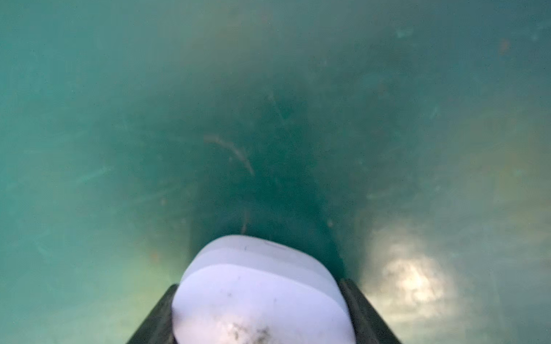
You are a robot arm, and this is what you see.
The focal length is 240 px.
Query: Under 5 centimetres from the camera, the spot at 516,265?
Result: No
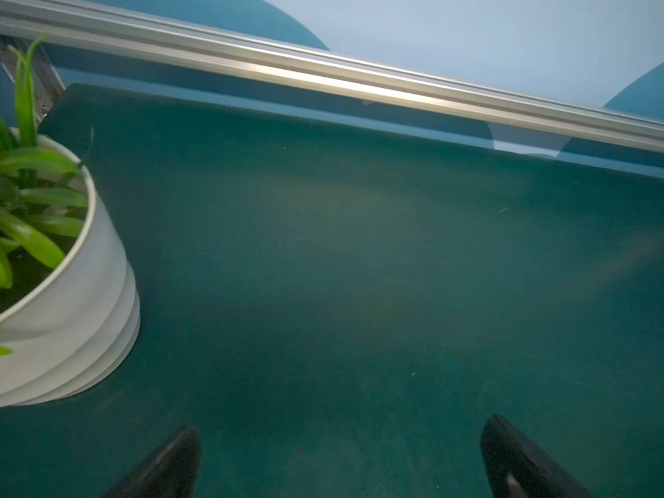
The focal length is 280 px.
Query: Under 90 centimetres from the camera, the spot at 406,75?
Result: Yes
